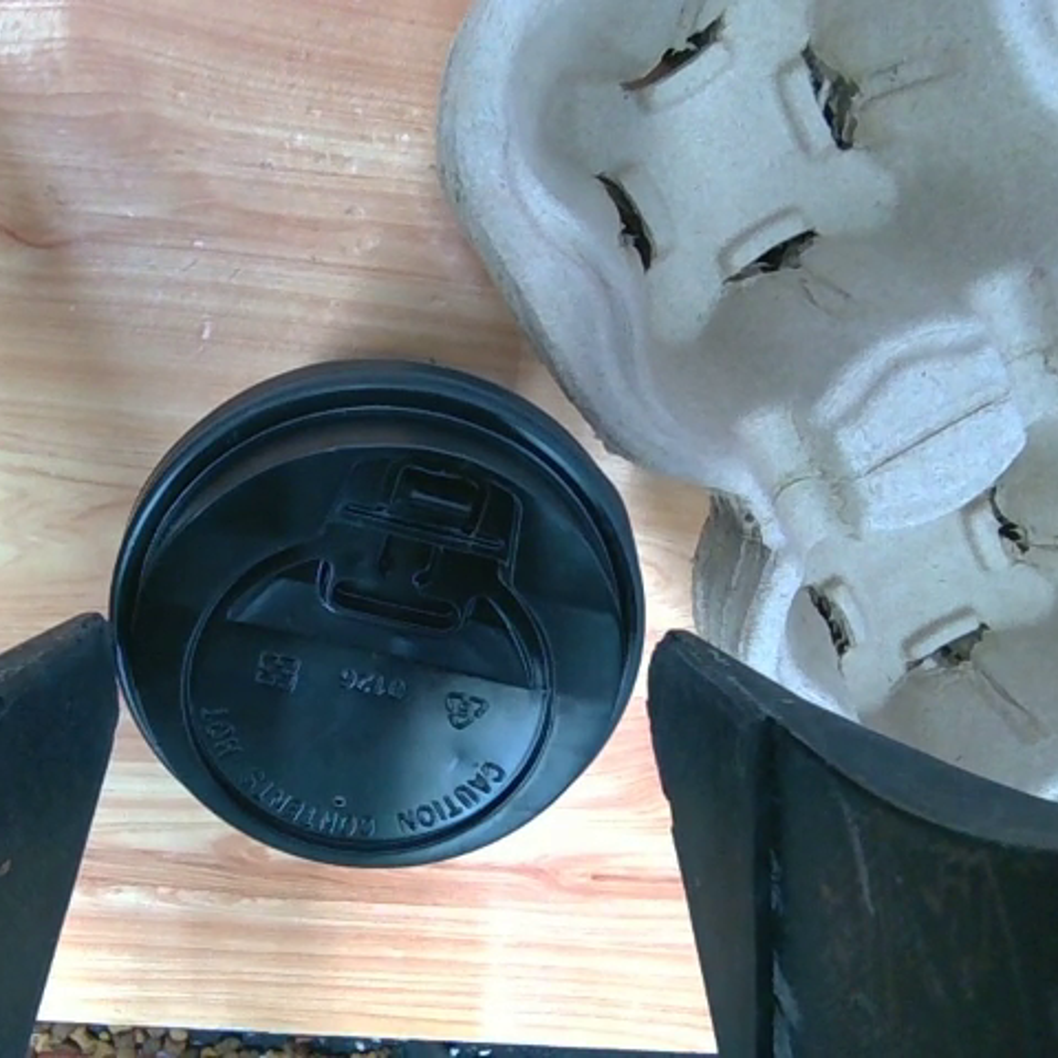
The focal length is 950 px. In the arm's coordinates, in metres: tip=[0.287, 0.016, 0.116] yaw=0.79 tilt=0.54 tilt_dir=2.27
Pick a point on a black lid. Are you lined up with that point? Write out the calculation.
Black lid: pixel (378, 585)
Going straight down, the gripper lands at: (380, 637)
Error right in the picture ≈ 0.000 m
Error up in the picture ≈ 0.010 m
Picture right, in the arm's axes = (cos(yaw), sin(yaw)) = (cos(0.79), sin(0.79)) = (0.704, 0.710)
Picture up, in the arm's axes = (-sin(yaw), cos(yaw)) = (-0.710, 0.704)
Move = error right × picture right + error up × picture up = 0.000 × (0.704, 0.710) + 0.010 × (-0.710, 0.704) = (-0.007, 0.007) m
New position = tip + move = (0.287, 0.016) + (-0.007, 0.007) = (0.280, 0.023) m
Length of the move = √((-0.007)² + 0.007²) = 0.010 m
Lined up (within 0.02 m)? 0.010 < 0.02, so yes
